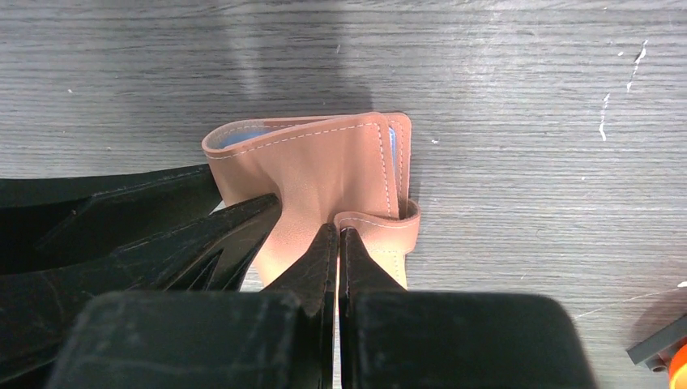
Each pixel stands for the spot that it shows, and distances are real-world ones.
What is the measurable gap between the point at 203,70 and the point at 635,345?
303 millimetres

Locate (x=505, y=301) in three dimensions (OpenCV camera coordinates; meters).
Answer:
(0.016, 0.010, 0.034)

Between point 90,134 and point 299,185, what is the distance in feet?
0.268

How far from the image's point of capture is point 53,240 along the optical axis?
0.301ft

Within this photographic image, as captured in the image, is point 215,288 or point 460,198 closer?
point 215,288

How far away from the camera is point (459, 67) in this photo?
0.380 feet

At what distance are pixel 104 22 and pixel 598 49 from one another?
15.7 cm

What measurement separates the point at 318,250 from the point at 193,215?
5.8 centimetres

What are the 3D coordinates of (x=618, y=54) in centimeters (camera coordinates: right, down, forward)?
(8.9, -4.6, 11.3)

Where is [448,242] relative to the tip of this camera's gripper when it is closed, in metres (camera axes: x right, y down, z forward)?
(0.053, 0.006, 0.020)

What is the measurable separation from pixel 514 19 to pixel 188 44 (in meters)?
0.103

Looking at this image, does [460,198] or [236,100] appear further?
[460,198]

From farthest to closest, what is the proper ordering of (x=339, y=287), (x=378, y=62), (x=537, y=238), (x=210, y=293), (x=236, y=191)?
(x=537, y=238) → (x=236, y=191) → (x=378, y=62) → (x=339, y=287) → (x=210, y=293)

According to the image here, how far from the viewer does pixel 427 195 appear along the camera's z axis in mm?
151

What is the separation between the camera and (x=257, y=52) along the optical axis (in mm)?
113

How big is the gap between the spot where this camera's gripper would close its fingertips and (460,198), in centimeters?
5.5

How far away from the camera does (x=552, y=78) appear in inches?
4.64

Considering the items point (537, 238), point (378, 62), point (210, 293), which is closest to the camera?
point (210, 293)

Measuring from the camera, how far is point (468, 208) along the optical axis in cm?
15.6

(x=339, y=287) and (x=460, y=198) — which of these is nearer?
(x=339, y=287)

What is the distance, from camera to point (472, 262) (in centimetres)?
17.9

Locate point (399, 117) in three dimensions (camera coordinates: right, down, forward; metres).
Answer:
(0.019, -0.028, 0.124)

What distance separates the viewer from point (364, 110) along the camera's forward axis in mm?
126

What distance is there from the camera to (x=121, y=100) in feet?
0.405

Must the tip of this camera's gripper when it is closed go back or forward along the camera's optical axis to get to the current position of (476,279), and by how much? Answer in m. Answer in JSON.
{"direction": "forward", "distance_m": 0.039}

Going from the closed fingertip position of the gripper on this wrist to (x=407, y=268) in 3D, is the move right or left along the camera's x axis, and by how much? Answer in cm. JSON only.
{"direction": "right", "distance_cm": 3.6}

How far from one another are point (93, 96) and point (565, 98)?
16.7 cm
